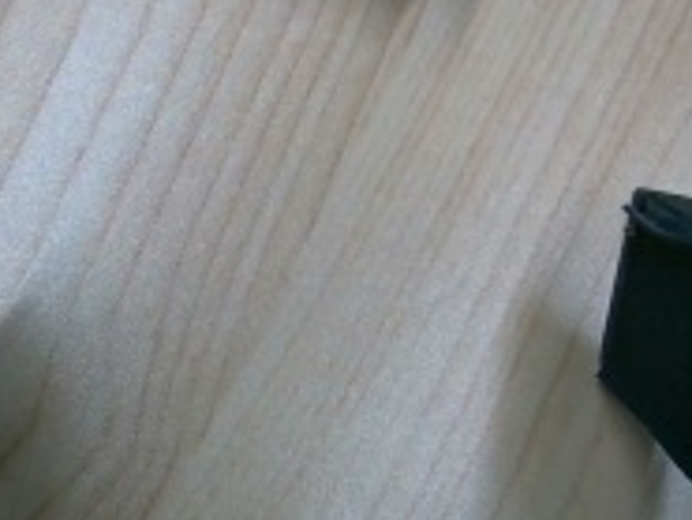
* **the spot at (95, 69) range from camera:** 11.4 cm
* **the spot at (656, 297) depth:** 8.9 cm
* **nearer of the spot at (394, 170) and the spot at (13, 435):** the spot at (13, 435)
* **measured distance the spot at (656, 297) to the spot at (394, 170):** 3.9 cm
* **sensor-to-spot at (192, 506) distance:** 9.2 cm
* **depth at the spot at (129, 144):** 11.0 cm
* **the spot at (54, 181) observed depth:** 10.6 cm
